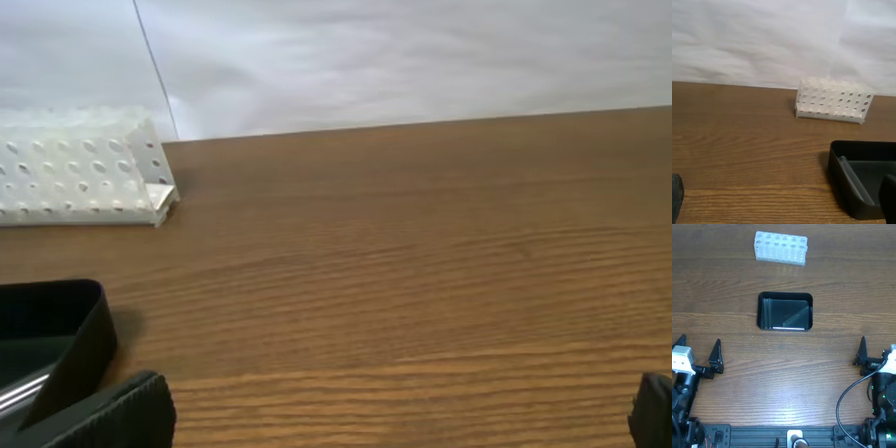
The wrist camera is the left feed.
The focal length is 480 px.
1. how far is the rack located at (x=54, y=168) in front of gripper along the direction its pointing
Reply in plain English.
The gripper's remaining advance to be level with the rack located at (x=54, y=168) is 316 mm.
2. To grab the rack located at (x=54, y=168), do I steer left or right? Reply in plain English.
To reach the rack located at (x=54, y=168), the hand has to go left.
